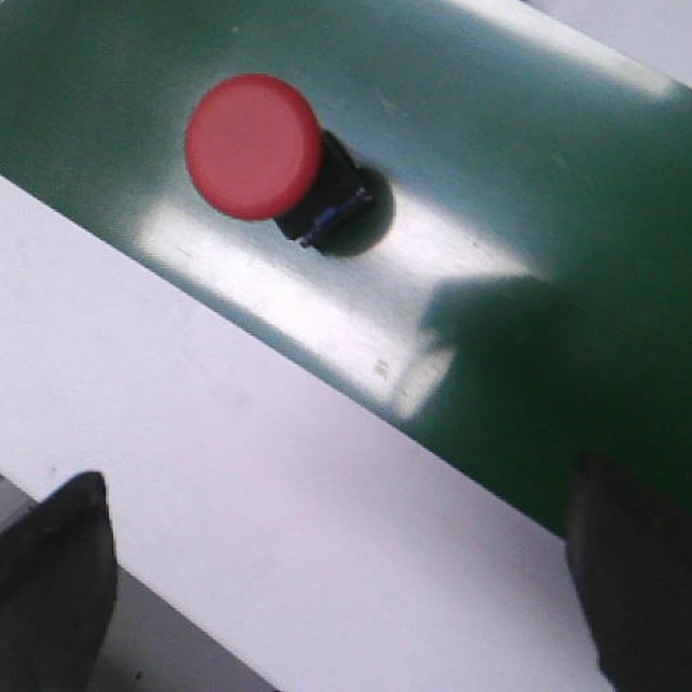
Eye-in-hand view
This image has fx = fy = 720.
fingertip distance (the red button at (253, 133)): 10.8 centimetres
